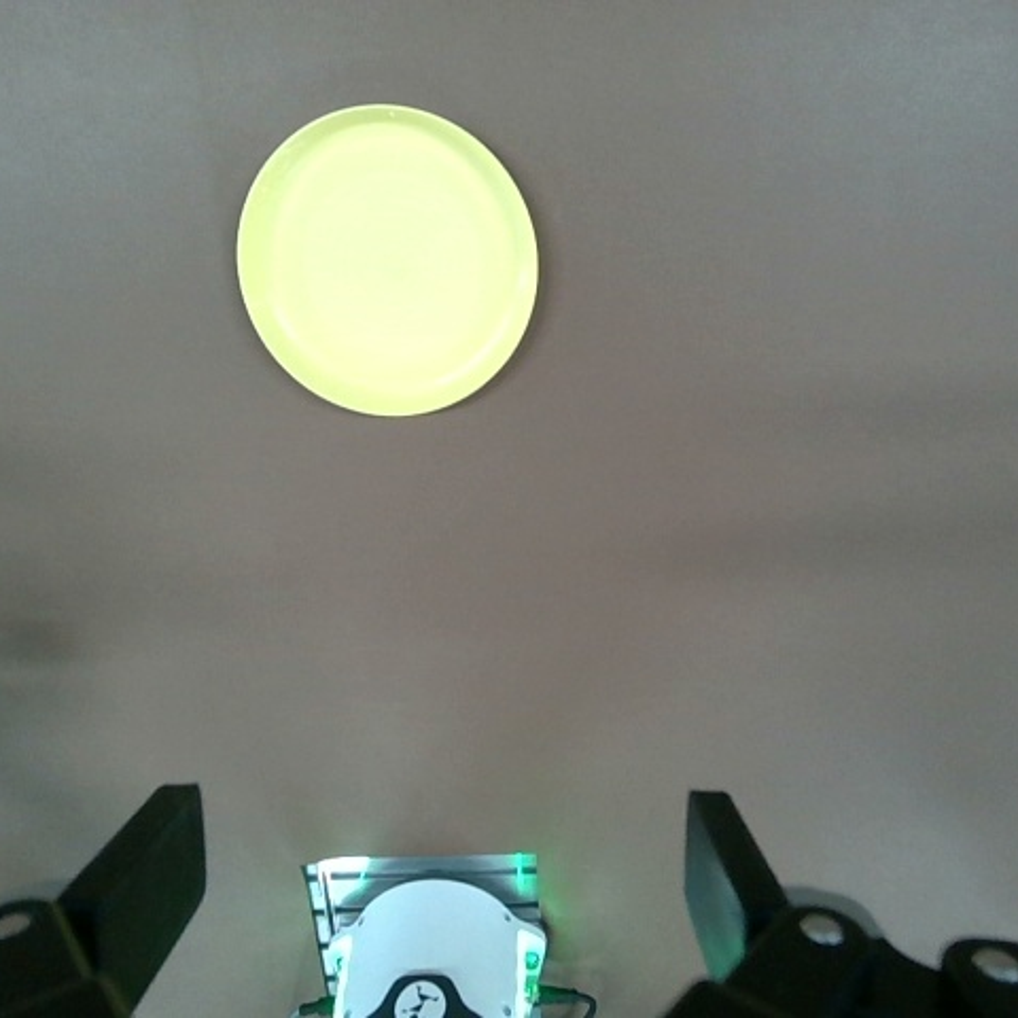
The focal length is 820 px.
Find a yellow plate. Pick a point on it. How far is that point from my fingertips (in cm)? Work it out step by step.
Where the fingertips would meet: pixel (454, 811), depth ≈ 16.4 cm
Yellow plate: pixel (387, 234), depth ≈ 51.1 cm
Ahead = object depth − fingertip depth = 51.1 − 16.4 = 34.7 cm
Right of the fingertips ≈ -6.5 cm
Down from the fingertips ≈ -23.3 cm
Distance = √(ahead² + right² + down²) = √(34.7² + (-6.5)² + (-23.3)²) = 42.3 cm
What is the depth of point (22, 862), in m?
0.687
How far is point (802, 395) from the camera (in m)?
0.549
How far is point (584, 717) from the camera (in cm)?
63.6
